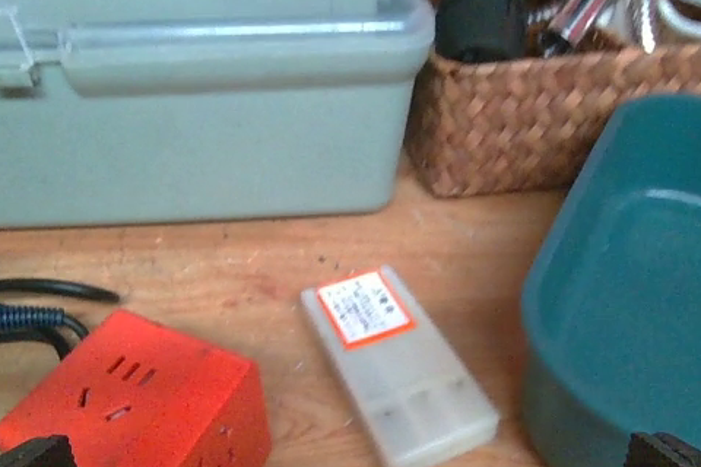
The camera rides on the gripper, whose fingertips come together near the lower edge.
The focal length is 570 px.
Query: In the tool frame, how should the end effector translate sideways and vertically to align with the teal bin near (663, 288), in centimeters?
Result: The gripper should go 16.1 cm right and 6.6 cm down.
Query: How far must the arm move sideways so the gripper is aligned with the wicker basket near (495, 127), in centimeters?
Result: Around 8.1 cm right.
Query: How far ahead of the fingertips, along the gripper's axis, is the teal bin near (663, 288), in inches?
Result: That'd be 7.3 in.
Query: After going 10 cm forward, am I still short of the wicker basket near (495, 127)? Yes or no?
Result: Yes.
